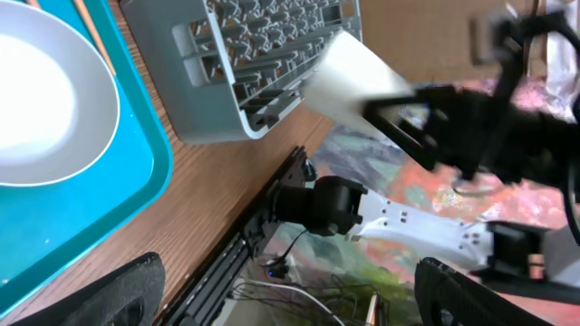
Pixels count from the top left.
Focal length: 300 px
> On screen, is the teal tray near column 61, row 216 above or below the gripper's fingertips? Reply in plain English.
In the photo, the teal tray near column 61, row 216 is above the gripper's fingertips.
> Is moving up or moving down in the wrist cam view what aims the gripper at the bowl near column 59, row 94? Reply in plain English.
Up, in its own frame.
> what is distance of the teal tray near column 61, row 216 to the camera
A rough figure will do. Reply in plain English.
Its depth is about 25 cm.
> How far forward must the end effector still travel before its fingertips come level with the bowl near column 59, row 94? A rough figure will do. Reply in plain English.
Close to 17 cm.
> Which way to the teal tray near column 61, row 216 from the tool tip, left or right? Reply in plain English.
Confirmed: left.
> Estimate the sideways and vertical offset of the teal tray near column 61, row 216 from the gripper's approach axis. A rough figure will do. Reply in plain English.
Go 20 cm left and 8 cm down.
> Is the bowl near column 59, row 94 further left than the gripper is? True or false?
True
